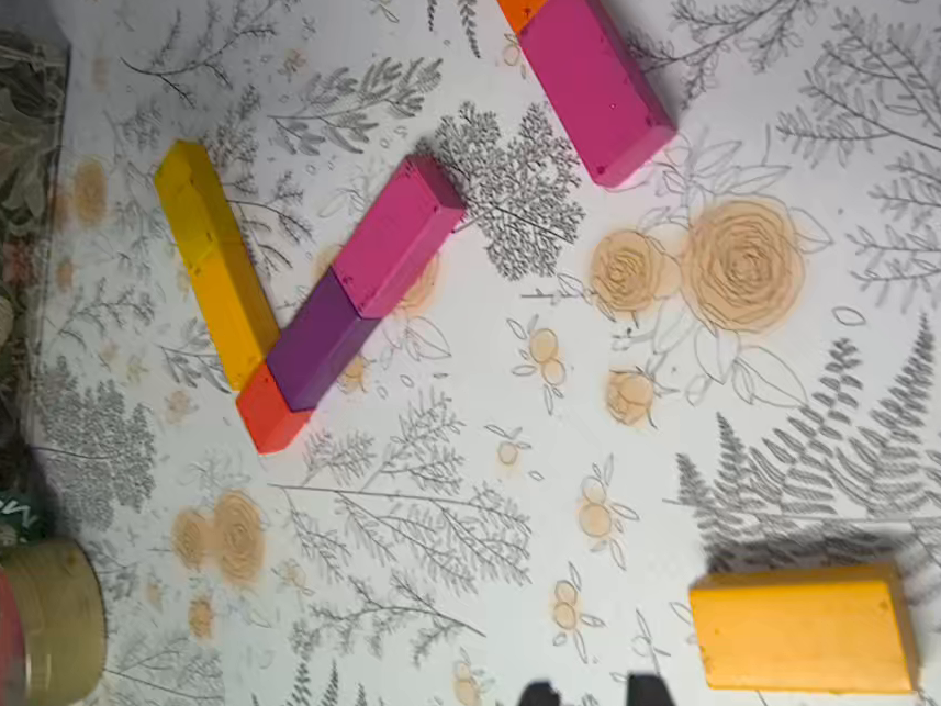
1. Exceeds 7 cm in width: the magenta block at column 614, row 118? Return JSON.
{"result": false}
